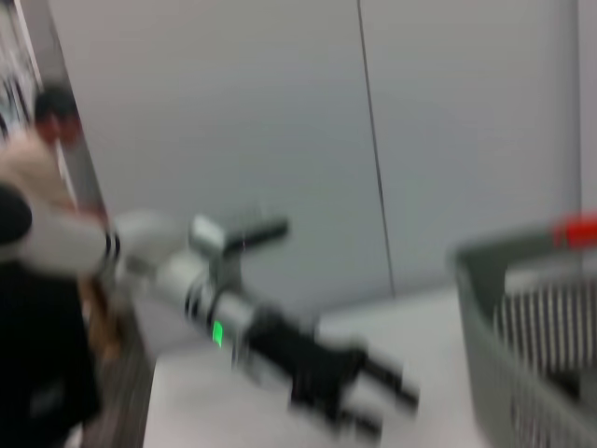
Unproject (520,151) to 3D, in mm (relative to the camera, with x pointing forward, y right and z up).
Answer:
(867, 330, 114)

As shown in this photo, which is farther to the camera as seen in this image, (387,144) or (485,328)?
(387,144)

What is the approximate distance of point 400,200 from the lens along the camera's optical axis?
86.9 cm

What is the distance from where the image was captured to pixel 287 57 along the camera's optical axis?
0.776 metres

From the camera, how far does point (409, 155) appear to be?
847 millimetres

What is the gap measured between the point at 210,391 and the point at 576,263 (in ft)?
1.484

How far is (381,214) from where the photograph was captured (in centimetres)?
87.3

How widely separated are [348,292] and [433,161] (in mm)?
245

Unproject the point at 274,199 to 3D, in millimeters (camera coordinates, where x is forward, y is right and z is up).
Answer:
(841, -45, 40)

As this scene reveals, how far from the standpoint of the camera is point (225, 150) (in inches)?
31.73

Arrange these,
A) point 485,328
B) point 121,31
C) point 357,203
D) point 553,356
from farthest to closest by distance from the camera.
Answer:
1. point 357,203
2. point 121,31
3. point 553,356
4. point 485,328

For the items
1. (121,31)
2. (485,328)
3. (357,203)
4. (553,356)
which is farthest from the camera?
(357,203)

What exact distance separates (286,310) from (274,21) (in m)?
0.434

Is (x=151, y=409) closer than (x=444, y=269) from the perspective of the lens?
Yes

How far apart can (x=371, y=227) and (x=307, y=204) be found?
0.109 metres

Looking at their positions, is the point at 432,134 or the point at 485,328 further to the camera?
the point at 432,134

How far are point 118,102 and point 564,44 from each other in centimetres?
63.3

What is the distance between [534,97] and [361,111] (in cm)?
26.0

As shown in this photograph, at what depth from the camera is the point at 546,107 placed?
2.781ft

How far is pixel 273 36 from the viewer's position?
0.765 meters

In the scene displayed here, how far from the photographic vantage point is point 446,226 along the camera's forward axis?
89.4 cm

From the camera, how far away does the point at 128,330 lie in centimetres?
234.5

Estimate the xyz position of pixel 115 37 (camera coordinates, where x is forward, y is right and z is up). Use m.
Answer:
(0.739, -0.245, 0.245)
